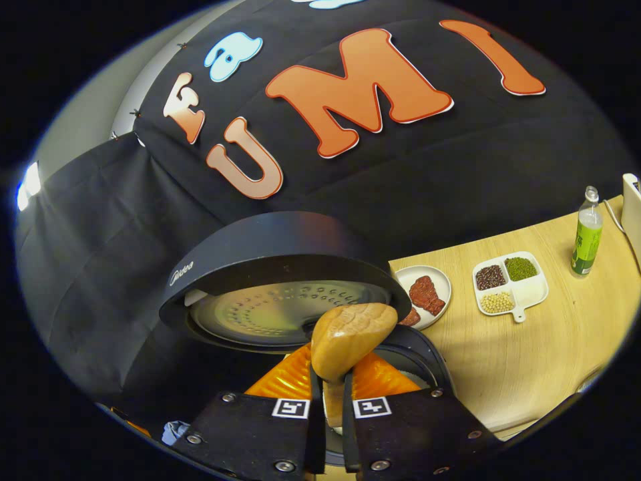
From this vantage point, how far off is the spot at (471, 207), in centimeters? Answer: 44.5 cm
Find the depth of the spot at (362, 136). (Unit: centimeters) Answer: 44.3 cm
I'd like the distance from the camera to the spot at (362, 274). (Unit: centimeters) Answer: 11.7 cm
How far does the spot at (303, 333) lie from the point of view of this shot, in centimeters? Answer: 23.7 cm
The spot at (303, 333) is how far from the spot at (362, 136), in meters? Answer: 0.474 m
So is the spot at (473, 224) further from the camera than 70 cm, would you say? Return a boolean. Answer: false
